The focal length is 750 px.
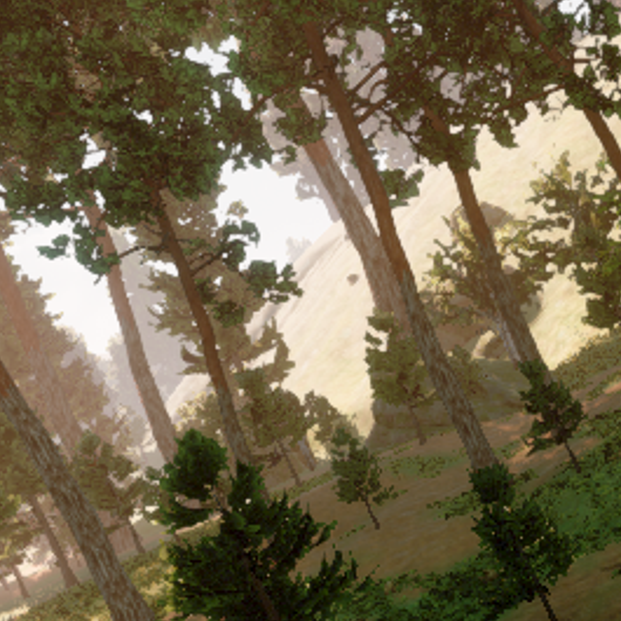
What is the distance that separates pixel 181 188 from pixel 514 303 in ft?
39.0

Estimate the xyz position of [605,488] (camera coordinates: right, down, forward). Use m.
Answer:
(8.01, 4.87, 18.92)

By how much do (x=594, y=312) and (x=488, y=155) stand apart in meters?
51.2

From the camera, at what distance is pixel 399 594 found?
20.4 meters

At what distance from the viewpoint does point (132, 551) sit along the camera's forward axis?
146 feet

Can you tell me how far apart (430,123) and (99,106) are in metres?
10.6

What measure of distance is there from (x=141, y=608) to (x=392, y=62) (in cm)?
2002

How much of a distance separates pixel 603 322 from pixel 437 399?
8140 mm

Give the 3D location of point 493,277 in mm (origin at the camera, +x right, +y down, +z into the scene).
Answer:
(6769, -1165, 26845)

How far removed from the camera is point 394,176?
26745mm

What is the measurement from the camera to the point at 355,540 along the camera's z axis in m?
25.6

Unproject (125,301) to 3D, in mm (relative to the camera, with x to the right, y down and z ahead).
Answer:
(-10234, -309, 47754)

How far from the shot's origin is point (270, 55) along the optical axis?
2780 cm

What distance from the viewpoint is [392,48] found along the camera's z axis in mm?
25172

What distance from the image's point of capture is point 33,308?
6528cm

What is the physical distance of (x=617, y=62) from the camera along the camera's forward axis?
20.4m

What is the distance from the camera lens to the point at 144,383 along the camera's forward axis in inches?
1847
